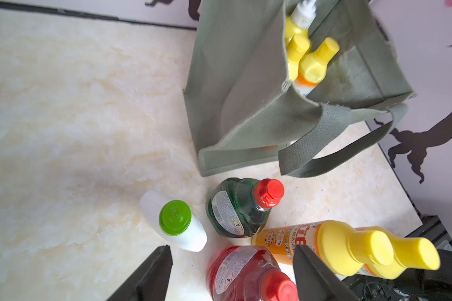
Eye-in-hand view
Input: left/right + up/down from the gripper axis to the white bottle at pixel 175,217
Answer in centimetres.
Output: left 4.8 / down 2.8
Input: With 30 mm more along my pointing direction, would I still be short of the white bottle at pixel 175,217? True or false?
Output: true
